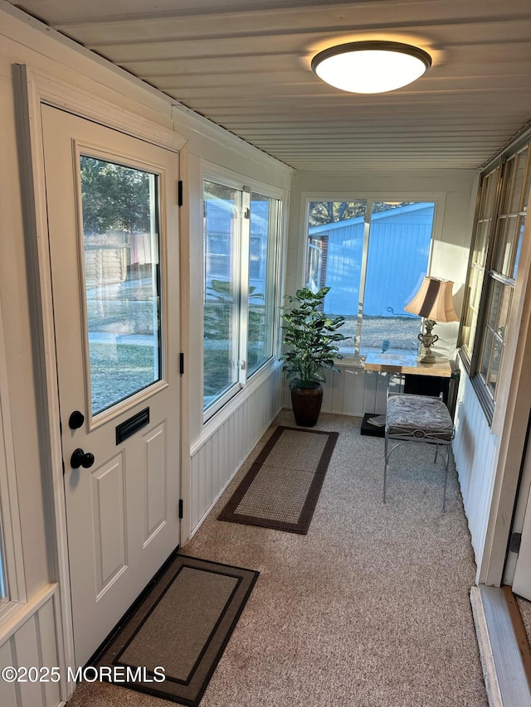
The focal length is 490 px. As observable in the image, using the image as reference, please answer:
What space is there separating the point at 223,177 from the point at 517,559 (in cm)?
255

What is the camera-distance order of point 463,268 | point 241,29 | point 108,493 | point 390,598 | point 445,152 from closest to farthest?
1. point 241,29
2. point 108,493
3. point 390,598
4. point 445,152
5. point 463,268

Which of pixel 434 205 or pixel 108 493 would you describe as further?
pixel 434 205

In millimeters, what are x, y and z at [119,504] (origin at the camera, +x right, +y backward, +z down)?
(-618, -2078, 638)

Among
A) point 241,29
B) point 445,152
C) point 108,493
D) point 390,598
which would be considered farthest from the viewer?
point 445,152

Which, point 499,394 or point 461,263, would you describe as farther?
point 461,263

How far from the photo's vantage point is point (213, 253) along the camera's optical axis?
117 inches

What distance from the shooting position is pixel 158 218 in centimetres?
220

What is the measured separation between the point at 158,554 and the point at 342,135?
8.12ft

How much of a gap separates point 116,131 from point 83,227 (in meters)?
0.41

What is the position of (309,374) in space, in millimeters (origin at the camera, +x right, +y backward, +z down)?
(403, -4469, 188)

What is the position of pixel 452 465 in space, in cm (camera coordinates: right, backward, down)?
(147, -386, 88)

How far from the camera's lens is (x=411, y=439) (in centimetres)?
330

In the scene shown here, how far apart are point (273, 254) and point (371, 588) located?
2.81 m

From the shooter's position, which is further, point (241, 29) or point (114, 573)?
point (114, 573)

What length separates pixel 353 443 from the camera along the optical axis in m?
4.19

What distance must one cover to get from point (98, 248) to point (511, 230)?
7.56 feet

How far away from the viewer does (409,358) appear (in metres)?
4.30

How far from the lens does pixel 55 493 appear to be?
1.64m

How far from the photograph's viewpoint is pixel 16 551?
1.52 meters

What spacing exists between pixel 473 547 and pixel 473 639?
0.68m

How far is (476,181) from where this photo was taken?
4.09 m

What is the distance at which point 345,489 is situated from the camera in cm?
342
